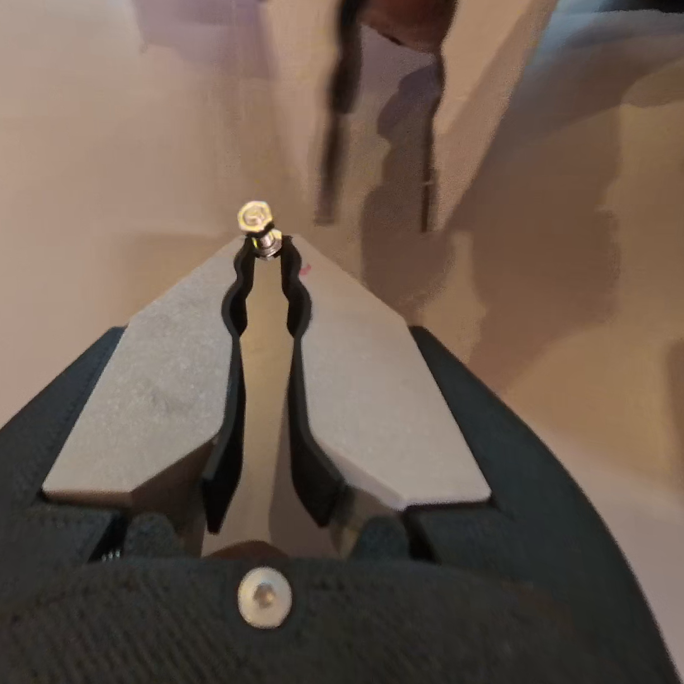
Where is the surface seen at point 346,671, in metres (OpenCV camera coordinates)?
(0.000, 0.032, 0.050)

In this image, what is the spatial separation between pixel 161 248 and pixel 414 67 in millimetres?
175

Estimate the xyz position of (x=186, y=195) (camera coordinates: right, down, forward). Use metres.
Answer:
(-0.081, -0.077, 0.217)

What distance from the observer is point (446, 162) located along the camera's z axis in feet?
0.364

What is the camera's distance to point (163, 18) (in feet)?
0.878

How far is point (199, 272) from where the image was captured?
0.350 ft

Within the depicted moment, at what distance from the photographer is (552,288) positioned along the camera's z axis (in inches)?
7.93

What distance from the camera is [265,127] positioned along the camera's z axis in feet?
0.764

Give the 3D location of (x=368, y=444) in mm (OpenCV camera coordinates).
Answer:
(3, 15, 75)

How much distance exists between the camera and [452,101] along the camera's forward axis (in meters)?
0.106

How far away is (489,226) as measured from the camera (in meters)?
0.211

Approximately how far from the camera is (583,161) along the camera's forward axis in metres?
0.224

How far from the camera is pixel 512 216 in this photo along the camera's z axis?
214mm
